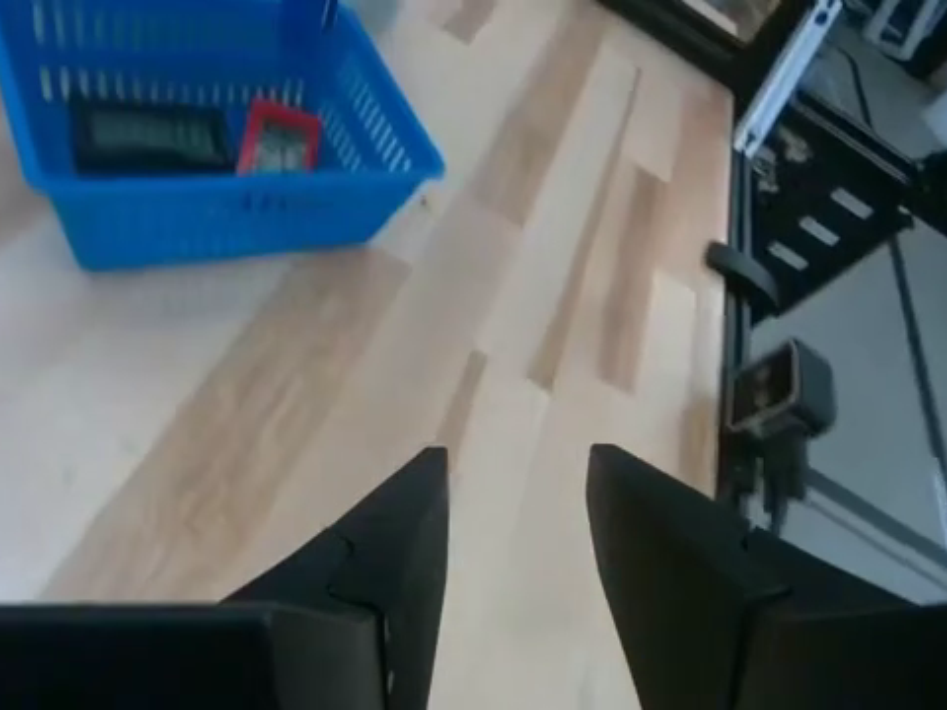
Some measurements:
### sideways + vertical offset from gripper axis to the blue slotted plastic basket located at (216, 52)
12.7 cm left and 8.9 cm up.

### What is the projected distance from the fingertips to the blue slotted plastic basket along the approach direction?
Looks like 22.5 cm.

